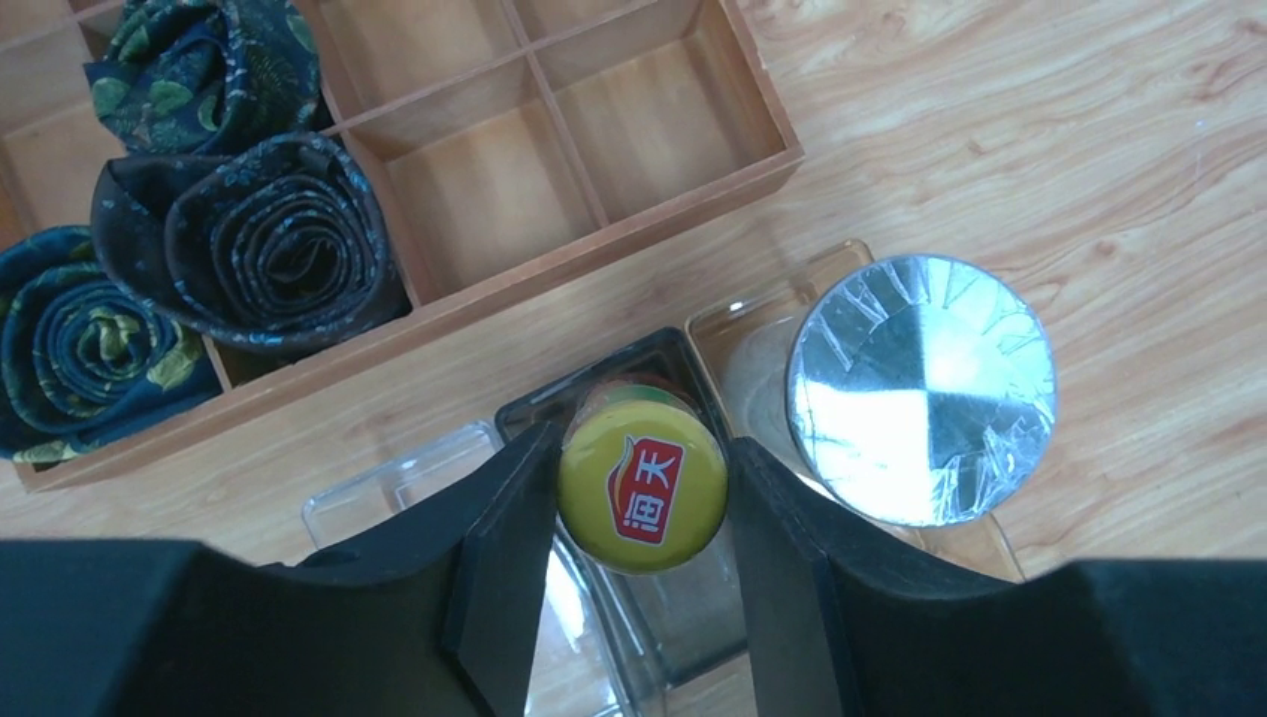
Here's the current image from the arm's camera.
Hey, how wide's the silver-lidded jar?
6.8 centimetres
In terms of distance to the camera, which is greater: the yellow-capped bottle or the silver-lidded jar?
the silver-lidded jar
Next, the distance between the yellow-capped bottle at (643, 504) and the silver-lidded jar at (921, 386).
8.1 centimetres
